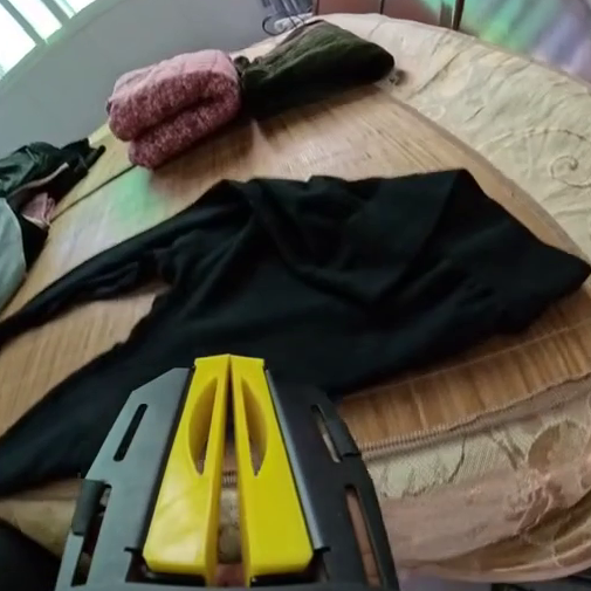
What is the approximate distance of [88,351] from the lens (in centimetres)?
34.8

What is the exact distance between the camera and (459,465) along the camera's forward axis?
176 millimetres

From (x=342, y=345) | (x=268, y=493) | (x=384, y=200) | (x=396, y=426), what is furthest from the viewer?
(x=384, y=200)

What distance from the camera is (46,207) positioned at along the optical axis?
0.78 metres

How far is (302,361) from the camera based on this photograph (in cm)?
24.7

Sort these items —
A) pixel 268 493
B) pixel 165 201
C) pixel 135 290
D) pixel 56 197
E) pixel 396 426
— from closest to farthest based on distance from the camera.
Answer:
pixel 268 493, pixel 396 426, pixel 135 290, pixel 165 201, pixel 56 197

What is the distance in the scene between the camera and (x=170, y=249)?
37.3cm

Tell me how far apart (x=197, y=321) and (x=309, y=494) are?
10.60 inches

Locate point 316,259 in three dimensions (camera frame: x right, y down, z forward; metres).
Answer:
(0.019, -0.033, 0.302)

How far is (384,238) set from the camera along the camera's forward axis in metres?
0.29

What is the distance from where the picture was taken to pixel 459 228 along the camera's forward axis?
27.6 centimetres

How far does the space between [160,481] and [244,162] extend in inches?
21.54

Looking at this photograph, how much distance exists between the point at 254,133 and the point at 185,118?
15.1cm

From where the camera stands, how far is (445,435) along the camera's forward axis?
18.9cm

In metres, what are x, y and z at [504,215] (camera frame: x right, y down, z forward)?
(0.196, -0.082, 0.278)

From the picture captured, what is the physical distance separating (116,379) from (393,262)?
0.29m

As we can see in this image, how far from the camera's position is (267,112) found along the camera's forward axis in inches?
25.06

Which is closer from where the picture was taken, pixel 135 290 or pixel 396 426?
pixel 396 426

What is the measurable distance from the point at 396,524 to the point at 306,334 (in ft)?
0.52

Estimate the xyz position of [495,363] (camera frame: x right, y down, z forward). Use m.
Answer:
(0.143, 0.039, 0.208)

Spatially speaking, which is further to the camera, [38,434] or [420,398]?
[38,434]

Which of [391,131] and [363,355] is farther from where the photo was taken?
[391,131]

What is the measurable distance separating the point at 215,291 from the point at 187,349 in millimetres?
67
